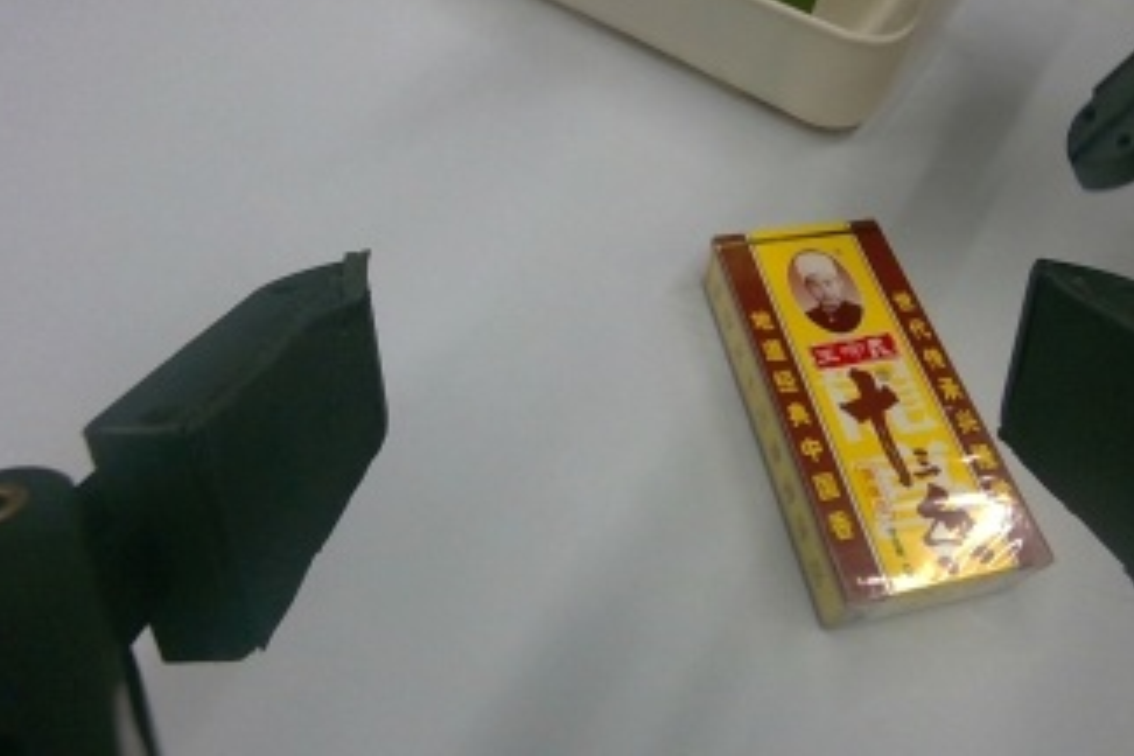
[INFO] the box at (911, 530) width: 2.4 in.
